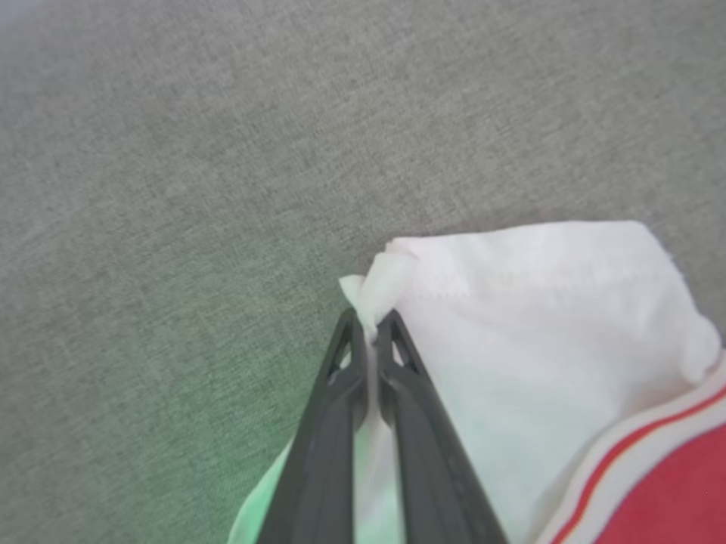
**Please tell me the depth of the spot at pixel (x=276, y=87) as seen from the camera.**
Approximately 12.8 centimeters.

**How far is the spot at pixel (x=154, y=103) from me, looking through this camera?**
Approximately 12.6 centimeters.

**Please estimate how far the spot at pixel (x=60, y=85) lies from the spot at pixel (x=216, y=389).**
Approximately 11.9 centimeters.

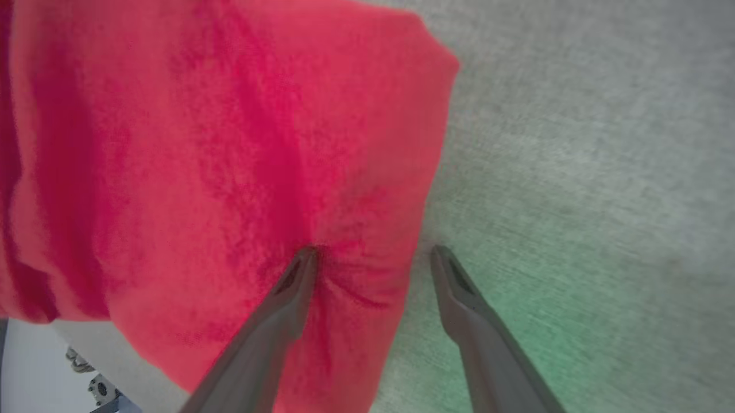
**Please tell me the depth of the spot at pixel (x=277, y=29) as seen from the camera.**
Approximately 10.0 centimeters.

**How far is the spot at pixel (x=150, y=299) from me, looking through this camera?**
Approximately 13.1 centimeters.

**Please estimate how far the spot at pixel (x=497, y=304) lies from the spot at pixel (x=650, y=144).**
Approximately 6.9 centimeters.

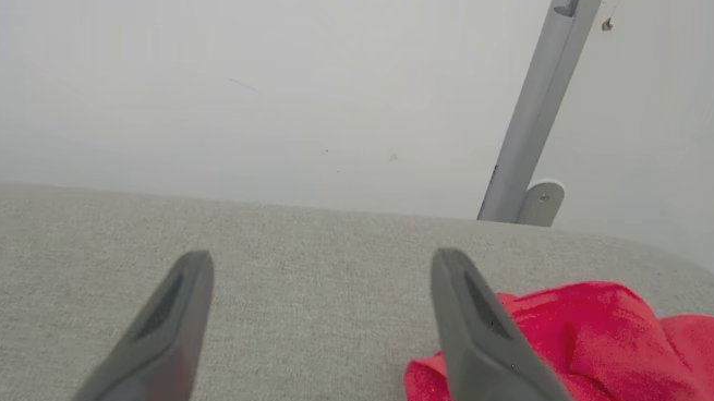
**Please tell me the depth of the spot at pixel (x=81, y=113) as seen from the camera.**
Approximately 49.0 centimeters.

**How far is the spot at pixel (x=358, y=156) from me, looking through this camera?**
Approximately 55.1 centimeters.

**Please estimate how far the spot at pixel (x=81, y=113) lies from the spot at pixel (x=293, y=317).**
Approximately 33.0 centimeters.

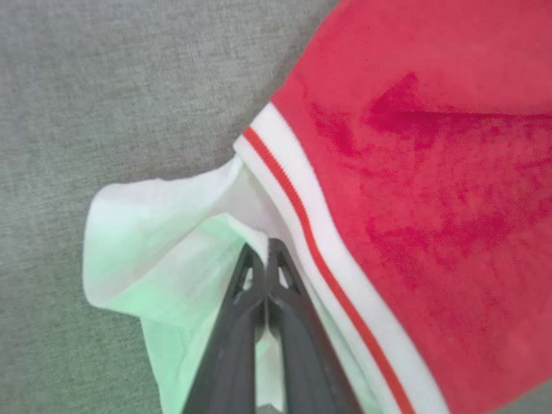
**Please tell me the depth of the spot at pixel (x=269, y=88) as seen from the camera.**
Approximately 12.4 centimeters.

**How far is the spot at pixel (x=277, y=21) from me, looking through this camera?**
Approximately 12.8 centimeters.

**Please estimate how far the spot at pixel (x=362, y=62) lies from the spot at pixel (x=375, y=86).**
Approximately 1.2 centimeters.

